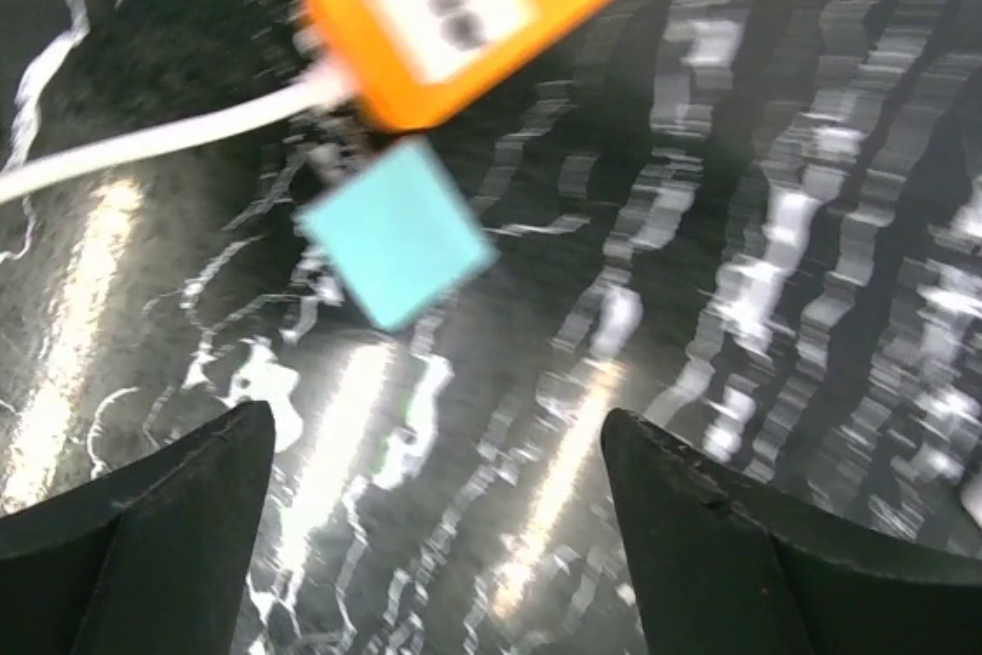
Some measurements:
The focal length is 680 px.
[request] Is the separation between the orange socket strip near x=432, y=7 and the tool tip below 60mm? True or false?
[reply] False
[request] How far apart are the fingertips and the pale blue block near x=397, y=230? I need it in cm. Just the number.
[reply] 7.2
